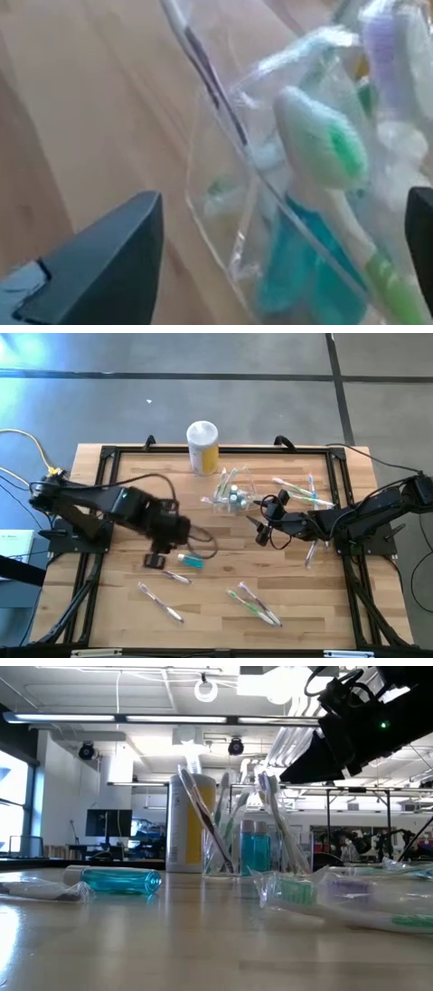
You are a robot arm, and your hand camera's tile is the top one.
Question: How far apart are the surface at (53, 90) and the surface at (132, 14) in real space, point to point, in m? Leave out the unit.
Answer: 0.111

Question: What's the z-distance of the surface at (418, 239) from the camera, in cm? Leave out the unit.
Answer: 9.9

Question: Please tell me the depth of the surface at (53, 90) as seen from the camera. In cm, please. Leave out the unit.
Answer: 34.7

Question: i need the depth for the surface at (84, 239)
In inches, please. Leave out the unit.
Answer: 3.2

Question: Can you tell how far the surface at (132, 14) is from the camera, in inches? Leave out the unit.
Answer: 16.6

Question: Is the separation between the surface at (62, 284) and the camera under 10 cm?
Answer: Yes

